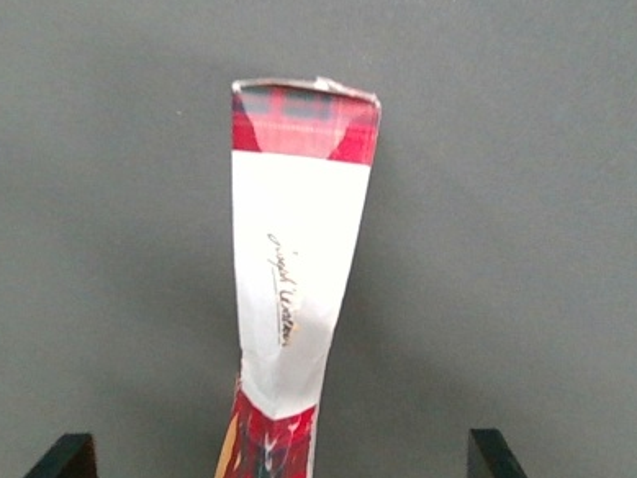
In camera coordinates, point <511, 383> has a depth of 29.2 centimeters.
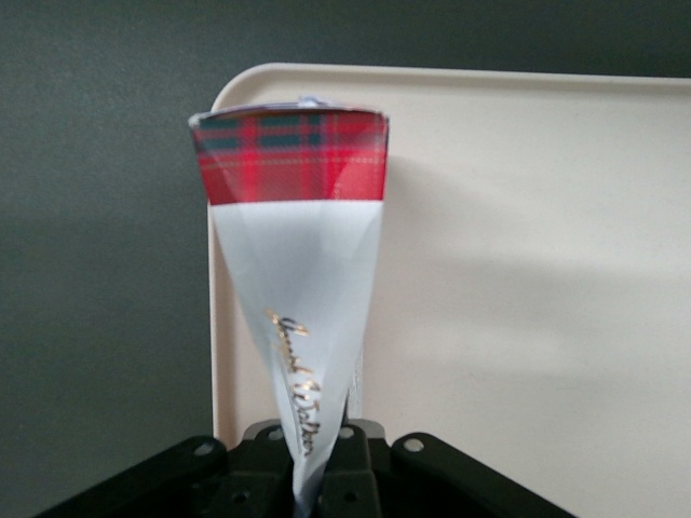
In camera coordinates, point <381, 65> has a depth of 21.0 centimeters.
